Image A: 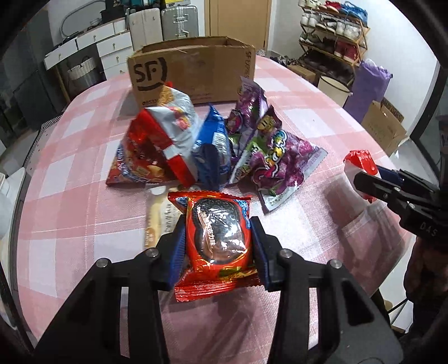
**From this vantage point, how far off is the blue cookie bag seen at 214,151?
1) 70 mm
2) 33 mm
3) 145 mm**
3

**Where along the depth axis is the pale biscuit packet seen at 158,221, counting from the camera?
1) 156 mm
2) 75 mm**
1

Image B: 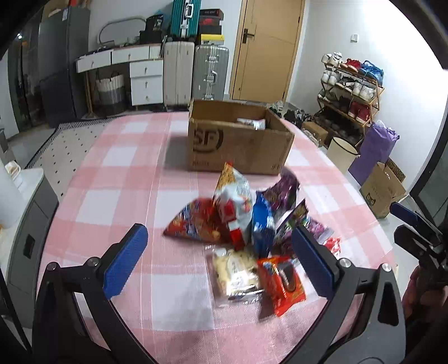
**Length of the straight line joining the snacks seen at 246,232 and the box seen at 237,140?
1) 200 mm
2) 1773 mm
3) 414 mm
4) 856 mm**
1

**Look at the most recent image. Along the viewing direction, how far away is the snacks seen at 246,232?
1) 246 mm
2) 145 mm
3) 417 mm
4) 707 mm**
1

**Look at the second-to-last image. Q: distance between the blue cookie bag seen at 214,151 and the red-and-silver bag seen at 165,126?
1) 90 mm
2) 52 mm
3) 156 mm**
2

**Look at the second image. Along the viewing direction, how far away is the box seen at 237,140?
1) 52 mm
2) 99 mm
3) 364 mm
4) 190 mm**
3

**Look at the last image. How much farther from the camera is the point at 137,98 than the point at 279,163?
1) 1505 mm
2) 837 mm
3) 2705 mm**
1

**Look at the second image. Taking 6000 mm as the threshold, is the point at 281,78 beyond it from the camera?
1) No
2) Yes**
1

